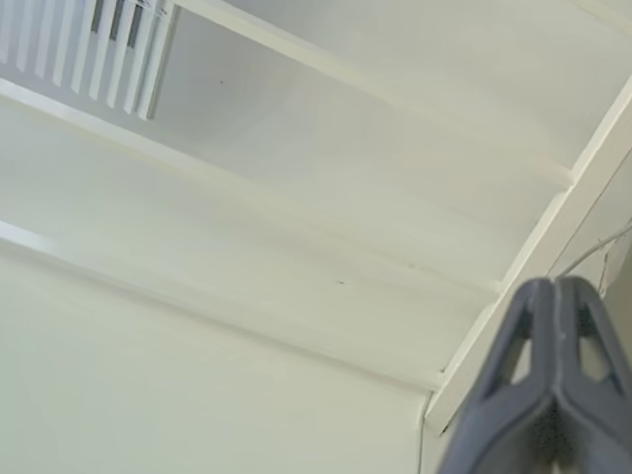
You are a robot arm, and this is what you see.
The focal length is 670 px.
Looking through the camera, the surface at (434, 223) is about 108.5 cm away.
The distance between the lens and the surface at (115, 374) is 96.3 cm.
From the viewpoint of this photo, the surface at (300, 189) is 109.1 cm away.
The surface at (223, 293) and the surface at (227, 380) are 11.7 cm apart.
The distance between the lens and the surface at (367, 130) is 102.7 cm.
